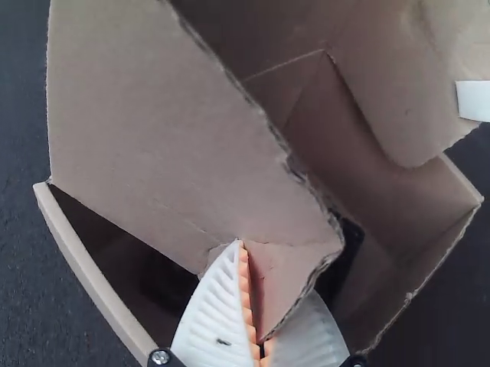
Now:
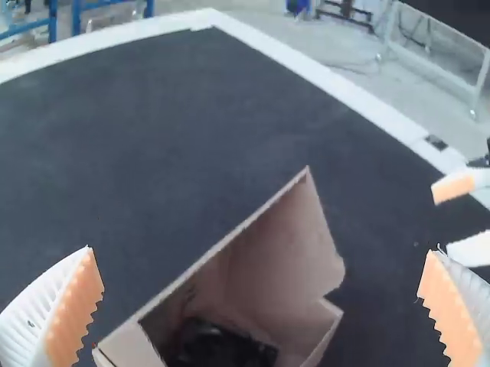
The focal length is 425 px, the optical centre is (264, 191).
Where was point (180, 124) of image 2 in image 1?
out of view
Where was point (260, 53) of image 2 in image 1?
out of view
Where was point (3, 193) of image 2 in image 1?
out of view
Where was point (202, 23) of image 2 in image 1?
out of view
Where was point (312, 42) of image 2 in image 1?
out of view
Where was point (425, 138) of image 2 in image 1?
out of view
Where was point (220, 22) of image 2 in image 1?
out of view
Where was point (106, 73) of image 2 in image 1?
out of view
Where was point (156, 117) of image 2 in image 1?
out of view
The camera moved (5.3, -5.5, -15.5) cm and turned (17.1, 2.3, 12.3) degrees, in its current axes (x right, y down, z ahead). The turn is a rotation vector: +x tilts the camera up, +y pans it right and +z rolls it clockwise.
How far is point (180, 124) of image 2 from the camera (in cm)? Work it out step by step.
In image 1: out of view, so can't triangulate
Estimated depth ≈ 69.9 cm
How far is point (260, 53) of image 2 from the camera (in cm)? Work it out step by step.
In image 1: out of view, so can't triangulate
Estimated depth ≈ 99.0 cm
